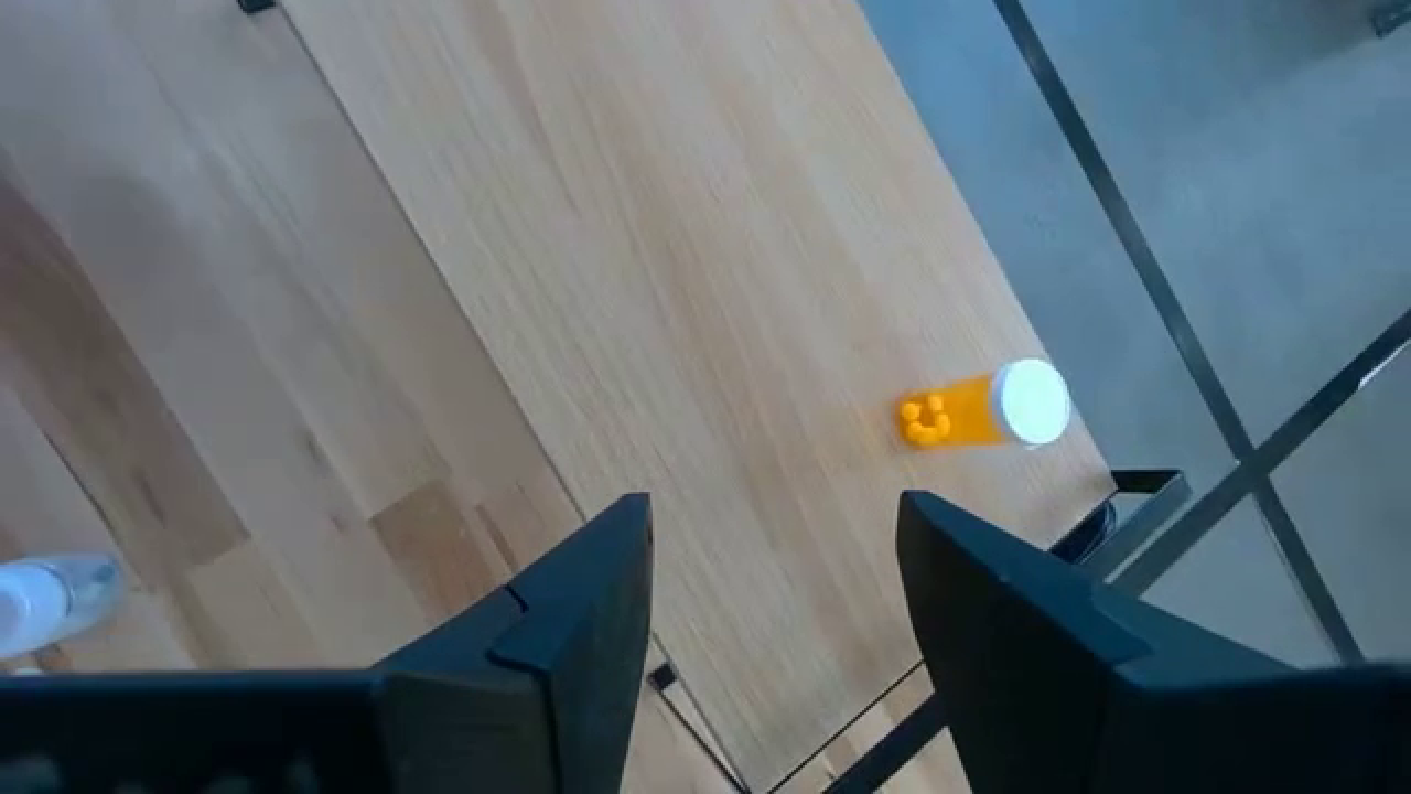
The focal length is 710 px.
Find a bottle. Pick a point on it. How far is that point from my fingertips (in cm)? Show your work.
Where the fingertips would meet: at (789, 518), depth ~ 10.9 cm
Bottle: at (60, 592), depth ~ 26.0 cm
Ahead = object depth - fingertip depth = 26.0 - 10.9 = 15.1 cm
Right of the fingertips ~ -25.4 cm
Down from the fingertips ~ 5.4 cm
Total distance = sqrt(ahead**2 + right**2 + down**2) = sqrt(15.1**2 + (-25.4)**2 + 5.4**2) = 30.0 cm
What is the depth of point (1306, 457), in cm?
180.9
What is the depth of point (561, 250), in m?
0.24
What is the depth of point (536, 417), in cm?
22.7
